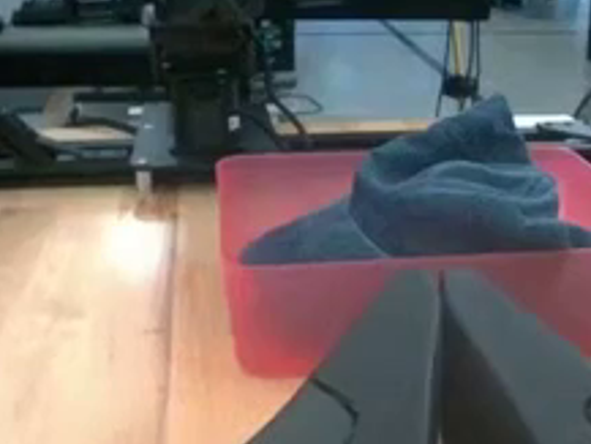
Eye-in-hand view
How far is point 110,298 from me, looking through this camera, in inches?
about 22.0 inches

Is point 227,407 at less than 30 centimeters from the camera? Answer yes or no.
no

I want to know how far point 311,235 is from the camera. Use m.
about 0.515 meters

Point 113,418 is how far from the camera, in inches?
about 17.2 inches

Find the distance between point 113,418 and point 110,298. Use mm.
about 132 millimeters

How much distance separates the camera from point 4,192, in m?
about 0.727 meters

